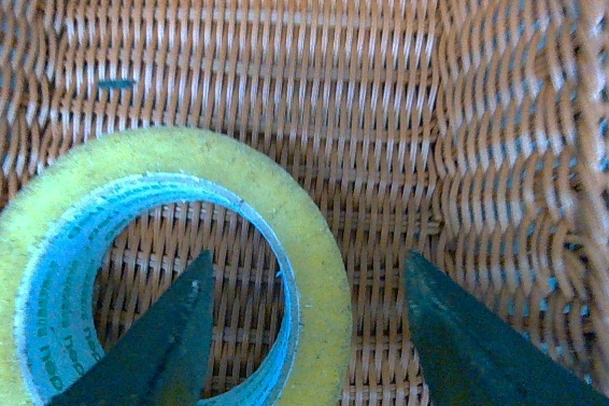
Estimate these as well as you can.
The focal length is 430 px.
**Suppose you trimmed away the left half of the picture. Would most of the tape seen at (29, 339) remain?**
no

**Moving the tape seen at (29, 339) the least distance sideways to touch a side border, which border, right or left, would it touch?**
left

